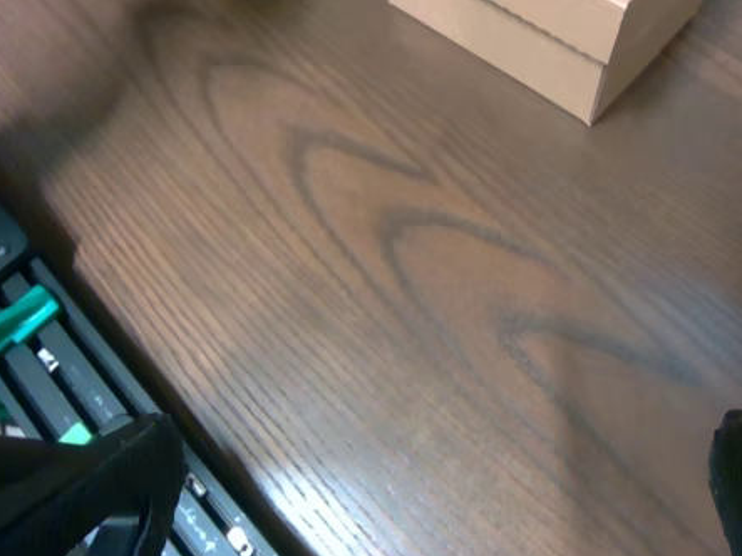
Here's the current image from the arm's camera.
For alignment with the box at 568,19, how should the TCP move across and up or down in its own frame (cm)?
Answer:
Move 6.8cm to the right and 6.7cm up.
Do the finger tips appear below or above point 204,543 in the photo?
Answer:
In the photo, the finger tips are above point 204,543.
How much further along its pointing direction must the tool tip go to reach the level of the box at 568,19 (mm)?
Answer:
257mm.
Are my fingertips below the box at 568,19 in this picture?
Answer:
Yes.
